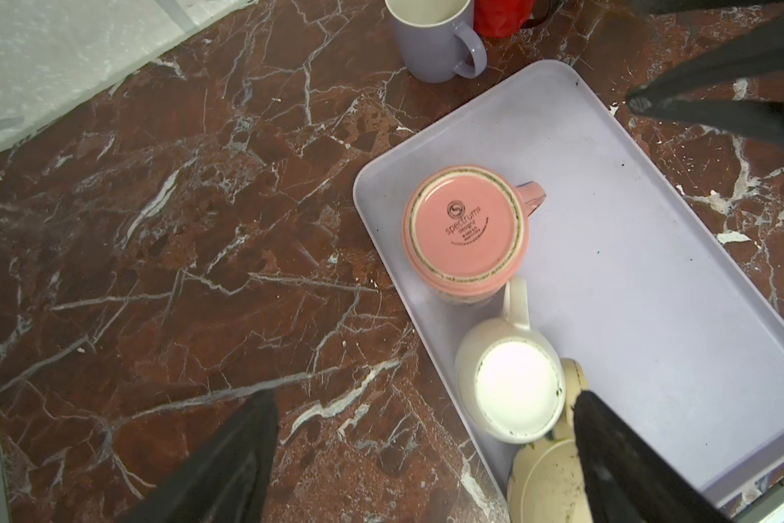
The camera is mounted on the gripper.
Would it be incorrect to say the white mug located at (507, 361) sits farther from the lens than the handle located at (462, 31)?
yes
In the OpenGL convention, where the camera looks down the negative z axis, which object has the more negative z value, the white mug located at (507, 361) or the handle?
the handle
